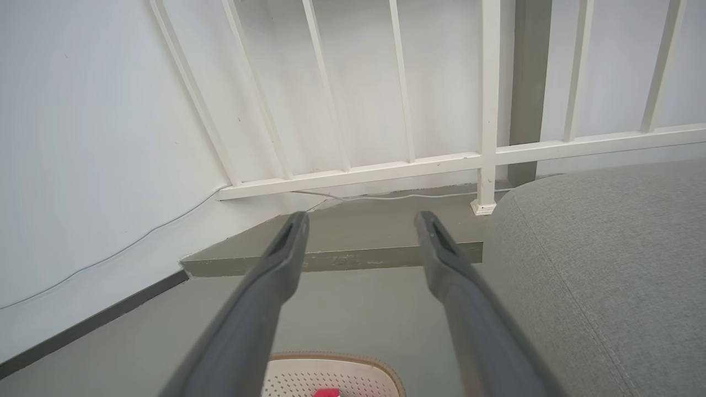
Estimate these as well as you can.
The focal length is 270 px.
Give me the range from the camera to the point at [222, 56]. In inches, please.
I'd say 31.1 inches.
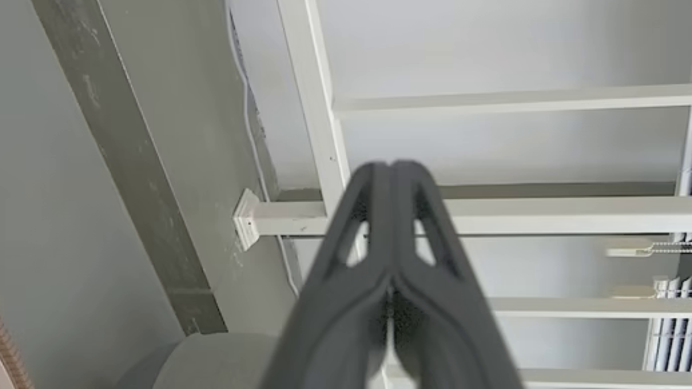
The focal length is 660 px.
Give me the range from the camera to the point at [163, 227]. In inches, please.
I'd say 33.9 inches.
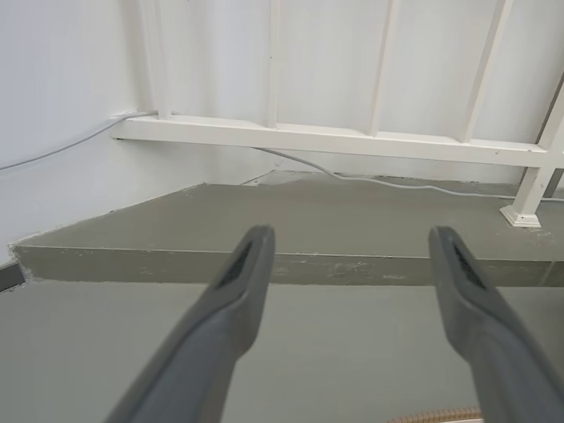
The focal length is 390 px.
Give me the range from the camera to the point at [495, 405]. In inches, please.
I'd say 2.5 inches.
